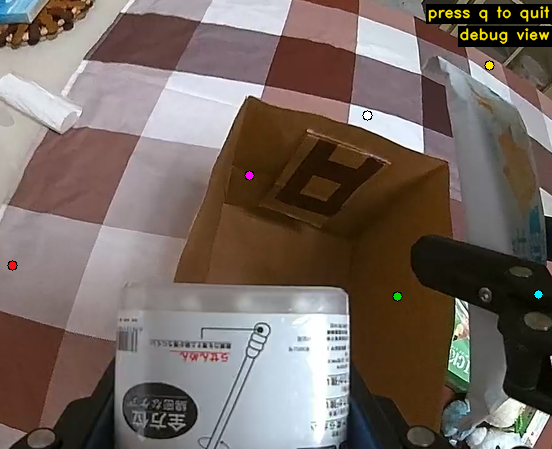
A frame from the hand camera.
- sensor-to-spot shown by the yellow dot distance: 60.2cm.
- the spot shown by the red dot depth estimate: 29.6cm.
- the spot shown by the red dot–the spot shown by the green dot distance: 33.7cm.
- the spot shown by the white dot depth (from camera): 45.8cm.
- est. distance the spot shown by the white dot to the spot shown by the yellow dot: 36.9cm.
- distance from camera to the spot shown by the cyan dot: 8.1cm.
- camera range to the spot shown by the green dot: 26.7cm.
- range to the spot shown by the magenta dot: 30.7cm.
